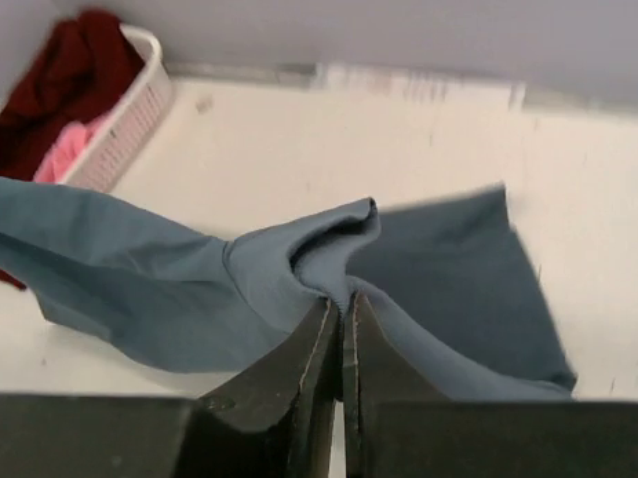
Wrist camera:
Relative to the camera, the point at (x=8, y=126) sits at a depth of 34.2 in.
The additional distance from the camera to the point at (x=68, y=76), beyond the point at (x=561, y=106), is 7.6 in.
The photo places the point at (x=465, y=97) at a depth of 28.8 in.
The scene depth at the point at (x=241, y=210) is 29.5 in.
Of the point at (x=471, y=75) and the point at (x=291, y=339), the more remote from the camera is the point at (x=471, y=75).
